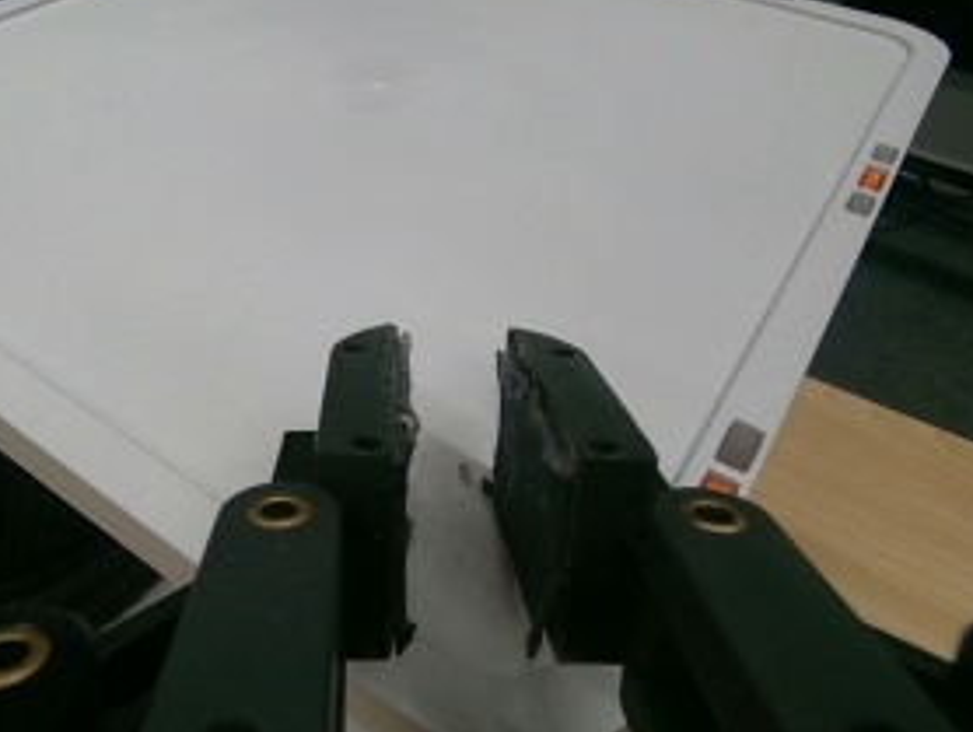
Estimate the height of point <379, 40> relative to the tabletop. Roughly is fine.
approximately 165 mm
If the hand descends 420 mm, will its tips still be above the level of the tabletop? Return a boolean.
false
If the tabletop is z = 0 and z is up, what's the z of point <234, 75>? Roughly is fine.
approximately 166 mm
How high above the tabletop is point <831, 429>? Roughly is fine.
approximately 0 mm
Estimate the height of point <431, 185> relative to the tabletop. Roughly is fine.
approximately 161 mm
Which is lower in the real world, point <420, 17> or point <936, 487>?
point <936, 487>
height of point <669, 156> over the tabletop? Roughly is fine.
approximately 167 mm
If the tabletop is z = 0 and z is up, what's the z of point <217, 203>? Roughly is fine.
approximately 163 mm
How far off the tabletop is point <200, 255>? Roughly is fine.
approximately 161 mm
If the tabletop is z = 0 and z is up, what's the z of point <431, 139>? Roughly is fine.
approximately 162 mm
